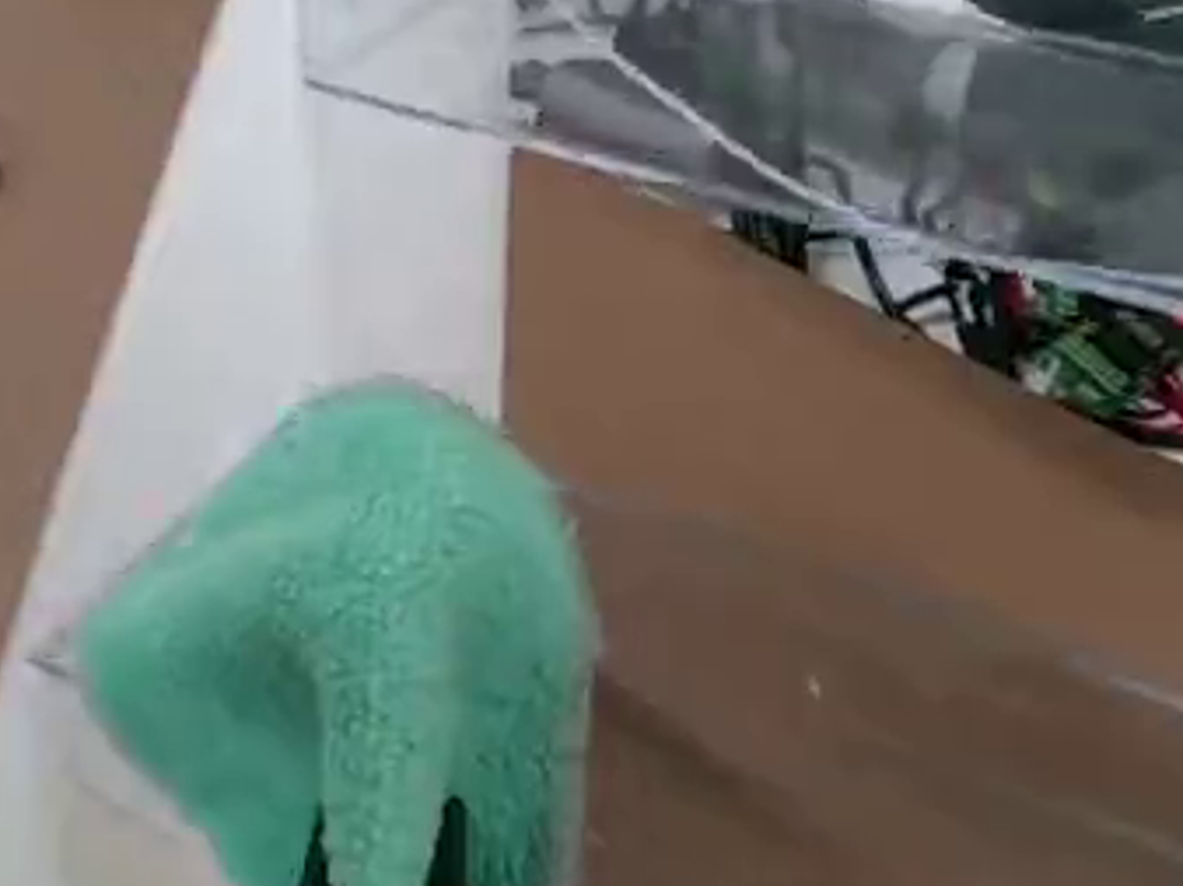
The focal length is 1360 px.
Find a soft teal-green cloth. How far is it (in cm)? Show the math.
Pixel: (358, 639)
Edge pixels: (202, 829), (579, 557)
Size in the image = sqrt((579 - 202)**2 + (829 - 557)**2) = 465 px
Physical size ~ 5.4 cm
Depth = focal length * physical size / size in the image = 1360 * 5.4 / 465 = 15.8 cm
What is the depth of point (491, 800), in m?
0.144
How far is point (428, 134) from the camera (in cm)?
26.3
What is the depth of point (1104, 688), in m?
0.354
